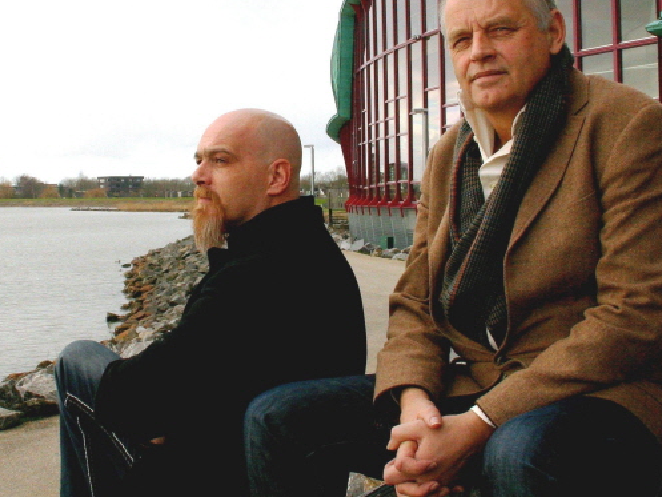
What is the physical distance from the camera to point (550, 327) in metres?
2.31

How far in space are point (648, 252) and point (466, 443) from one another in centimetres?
60

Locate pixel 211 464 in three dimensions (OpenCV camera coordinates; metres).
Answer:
(-0.31, 0.56, 2.39)

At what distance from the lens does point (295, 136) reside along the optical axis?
9.07 ft

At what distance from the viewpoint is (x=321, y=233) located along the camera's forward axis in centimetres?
258

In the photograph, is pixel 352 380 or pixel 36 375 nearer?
pixel 352 380

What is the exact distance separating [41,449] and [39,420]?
1.10m

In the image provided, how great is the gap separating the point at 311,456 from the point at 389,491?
44cm

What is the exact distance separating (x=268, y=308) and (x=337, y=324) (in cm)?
23

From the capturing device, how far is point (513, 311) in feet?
7.66

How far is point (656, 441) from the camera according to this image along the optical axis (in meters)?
2.19

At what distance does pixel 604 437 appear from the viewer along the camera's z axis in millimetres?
2089

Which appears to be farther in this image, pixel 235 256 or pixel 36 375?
pixel 36 375

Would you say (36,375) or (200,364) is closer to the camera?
(200,364)

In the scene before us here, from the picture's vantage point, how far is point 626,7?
18442 millimetres

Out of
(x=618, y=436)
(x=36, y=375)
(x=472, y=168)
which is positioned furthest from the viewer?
(x=36, y=375)

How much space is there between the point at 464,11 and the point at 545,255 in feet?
2.27

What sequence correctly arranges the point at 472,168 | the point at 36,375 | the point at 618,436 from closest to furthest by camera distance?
the point at 618,436 < the point at 472,168 < the point at 36,375

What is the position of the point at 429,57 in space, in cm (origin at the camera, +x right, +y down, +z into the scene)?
(262, -510, 2427)

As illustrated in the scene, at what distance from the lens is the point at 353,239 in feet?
99.1

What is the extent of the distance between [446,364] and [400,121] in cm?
2368

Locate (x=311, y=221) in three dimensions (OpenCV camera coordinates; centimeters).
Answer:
(-6, -8, 259)

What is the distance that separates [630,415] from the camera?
7.09 ft
